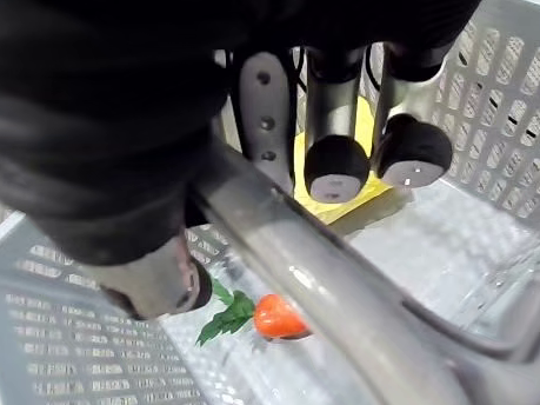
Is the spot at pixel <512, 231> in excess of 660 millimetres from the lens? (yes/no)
No.
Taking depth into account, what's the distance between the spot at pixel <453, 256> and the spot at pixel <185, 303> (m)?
0.29
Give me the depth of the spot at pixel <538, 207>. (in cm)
27
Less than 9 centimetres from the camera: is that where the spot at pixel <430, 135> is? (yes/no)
No.
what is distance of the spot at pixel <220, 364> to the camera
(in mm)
337
